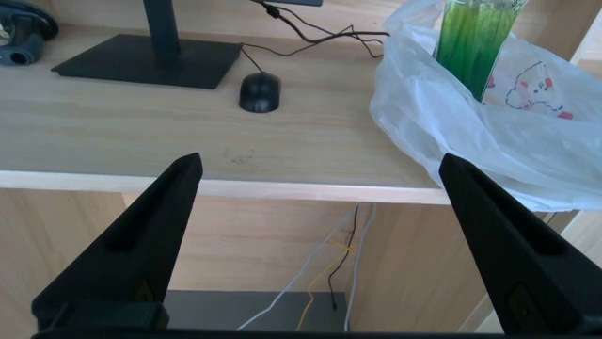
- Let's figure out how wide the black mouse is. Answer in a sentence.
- The physical width of the black mouse comes out to 5.1cm.
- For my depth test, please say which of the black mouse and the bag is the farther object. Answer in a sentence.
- Of the black mouse and the bag, the one sitting further away is the black mouse.
